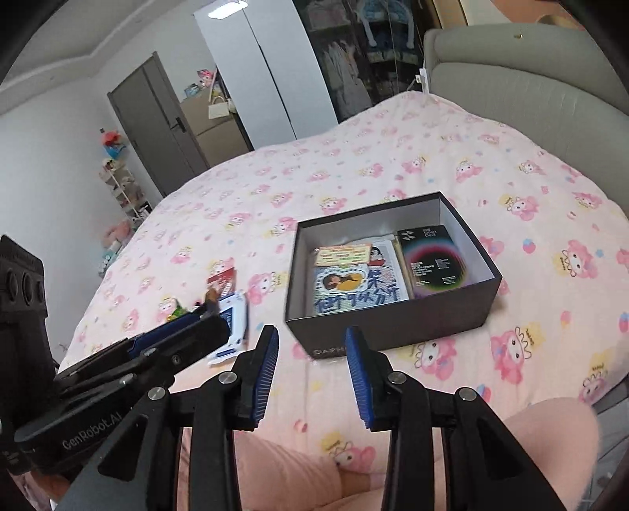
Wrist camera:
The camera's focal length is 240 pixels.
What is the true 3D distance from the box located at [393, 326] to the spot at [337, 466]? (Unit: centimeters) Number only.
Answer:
22
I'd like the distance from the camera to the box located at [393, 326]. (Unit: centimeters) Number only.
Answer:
30
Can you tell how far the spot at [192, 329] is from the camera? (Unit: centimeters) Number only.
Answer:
11
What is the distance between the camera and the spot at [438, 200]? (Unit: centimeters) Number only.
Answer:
42
